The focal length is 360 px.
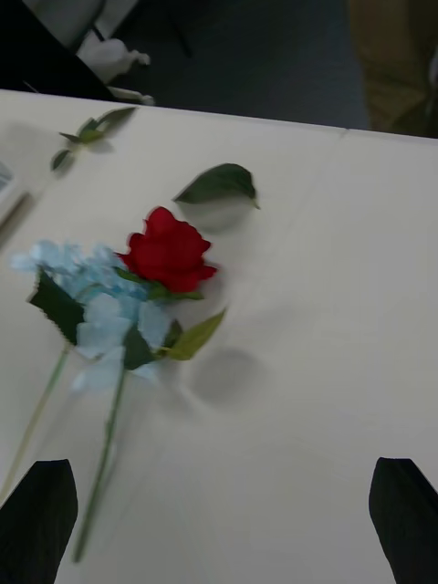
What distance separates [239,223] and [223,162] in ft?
0.311

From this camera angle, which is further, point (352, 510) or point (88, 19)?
point (88, 19)

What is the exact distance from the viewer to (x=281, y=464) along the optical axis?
271 mm

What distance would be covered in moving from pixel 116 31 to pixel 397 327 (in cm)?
281.2

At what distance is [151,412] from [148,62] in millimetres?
2249

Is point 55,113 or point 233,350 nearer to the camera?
point 233,350

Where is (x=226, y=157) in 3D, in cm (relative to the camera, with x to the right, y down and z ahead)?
(1.5, -16.3, 42.9)

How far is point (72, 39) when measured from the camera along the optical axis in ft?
5.058

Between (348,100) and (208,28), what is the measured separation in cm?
106.7

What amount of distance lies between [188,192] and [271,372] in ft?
0.754

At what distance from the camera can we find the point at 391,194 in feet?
1.063

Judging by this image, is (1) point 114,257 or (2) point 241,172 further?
(2) point 241,172

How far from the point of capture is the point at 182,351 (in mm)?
296

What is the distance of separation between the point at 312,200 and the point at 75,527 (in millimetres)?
376

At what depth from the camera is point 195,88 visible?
1.776m

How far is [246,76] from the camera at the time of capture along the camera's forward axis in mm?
1652

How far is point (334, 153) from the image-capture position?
1.208 feet

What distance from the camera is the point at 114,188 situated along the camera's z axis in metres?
0.491

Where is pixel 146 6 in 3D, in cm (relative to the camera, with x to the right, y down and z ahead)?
(-45.0, -189.6, 234.5)

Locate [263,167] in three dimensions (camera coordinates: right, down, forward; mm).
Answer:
(54, -140, 399)

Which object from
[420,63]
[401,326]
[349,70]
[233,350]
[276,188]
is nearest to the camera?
[401,326]

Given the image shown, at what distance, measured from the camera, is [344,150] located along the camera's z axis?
0.365m

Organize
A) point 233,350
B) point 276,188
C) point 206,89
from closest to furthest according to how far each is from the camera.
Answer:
point 233,350
point 276,188
point 206,89
